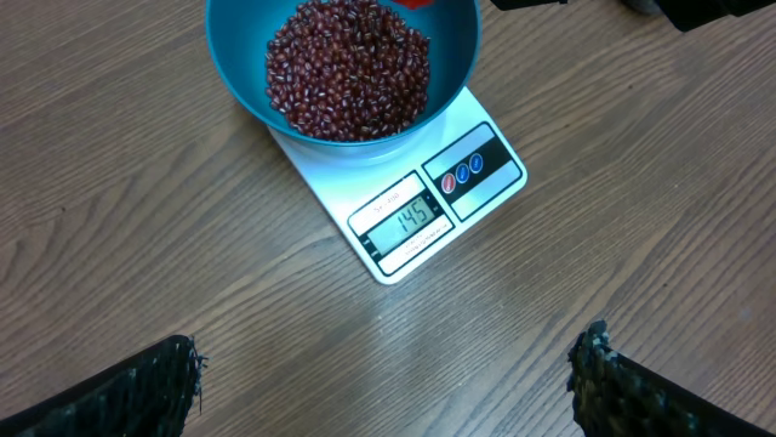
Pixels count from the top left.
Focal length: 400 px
Can you confirm the jaws are lined up with the display to within 3 centimetres? Format: JSON -> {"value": false}
How much left-right adjustment before the fingers are lined up with the white scale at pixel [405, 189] in cm? Format: JSON Use signs: + is right. -> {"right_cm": 1.3}
Figure out whether the blue bowl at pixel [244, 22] lies left or right of the hand. Format: JSON -> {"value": "left"}
Along the approach direction, how far must the gripper still advance to reach the white scale in cm? Format: JSON -> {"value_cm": 21.4}
With 9 centimetres more along my pointing direction, would I still be short of the blue bowl? Format: JSON -> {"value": true}
In the gripper's own coordinates, how far up or down is the blue bowl from its approach axis in cm? Format: JSON Positive means down. -> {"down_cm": -7.6}
